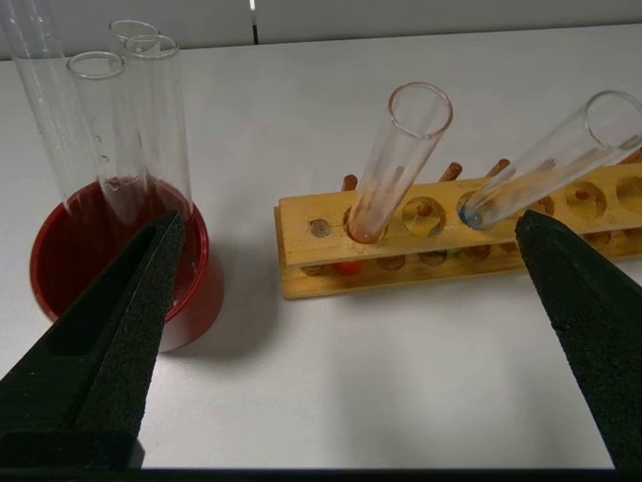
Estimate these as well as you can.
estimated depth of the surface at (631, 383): 7.8 cm
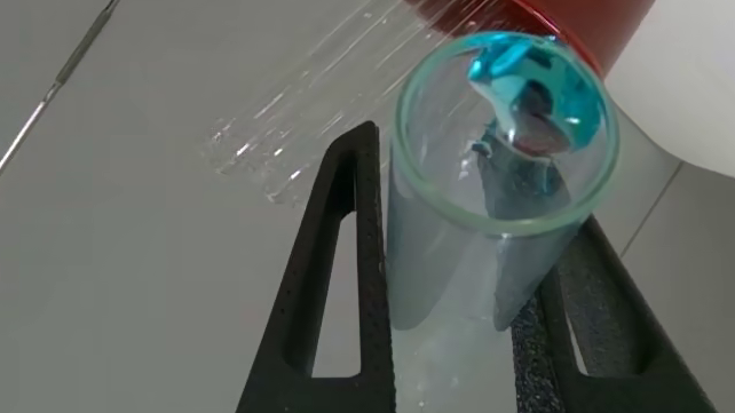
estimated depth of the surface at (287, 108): 44.2 cm
